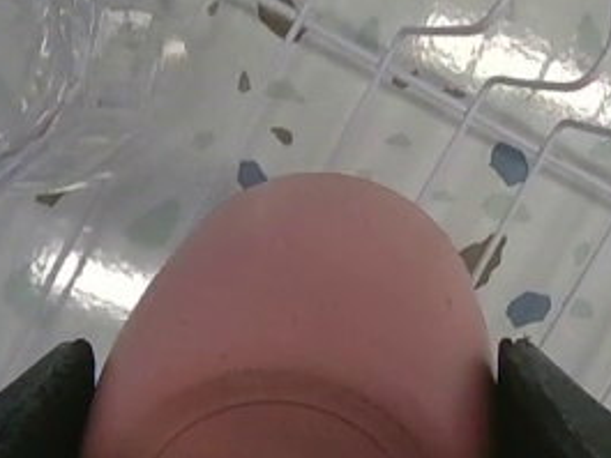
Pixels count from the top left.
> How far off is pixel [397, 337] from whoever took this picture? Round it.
13 centimetres
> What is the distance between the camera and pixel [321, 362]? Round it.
12 centimetres
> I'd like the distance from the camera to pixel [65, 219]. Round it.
31 centimetres
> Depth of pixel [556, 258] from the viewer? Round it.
31 centimetres
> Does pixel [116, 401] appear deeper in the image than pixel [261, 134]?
Nope
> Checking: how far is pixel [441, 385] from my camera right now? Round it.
12 centimetres
